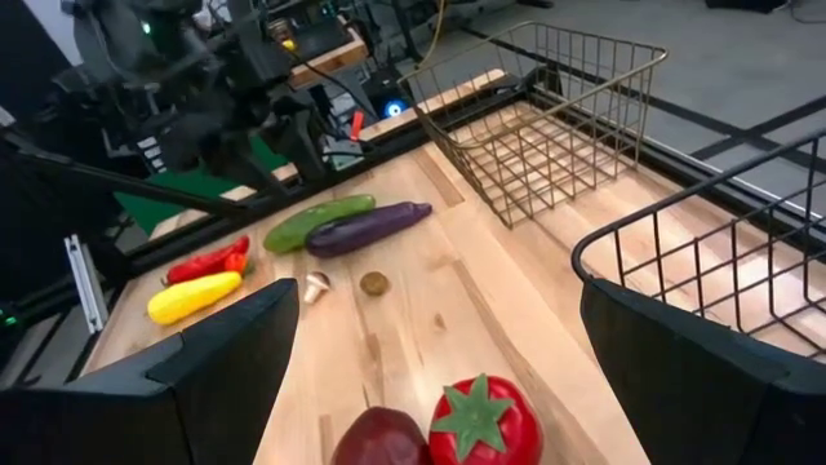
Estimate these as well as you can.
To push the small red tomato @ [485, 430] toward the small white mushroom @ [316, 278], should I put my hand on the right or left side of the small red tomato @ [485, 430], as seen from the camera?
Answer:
right
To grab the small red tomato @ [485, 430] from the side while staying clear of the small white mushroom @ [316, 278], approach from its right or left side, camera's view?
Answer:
right
